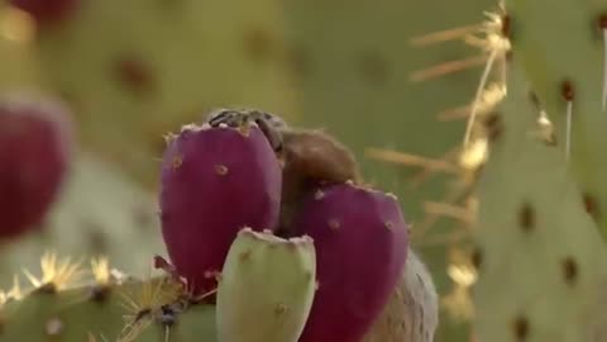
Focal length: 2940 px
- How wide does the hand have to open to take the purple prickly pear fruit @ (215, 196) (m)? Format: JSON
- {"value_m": 0.045}
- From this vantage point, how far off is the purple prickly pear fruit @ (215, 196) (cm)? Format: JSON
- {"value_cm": 107.0}
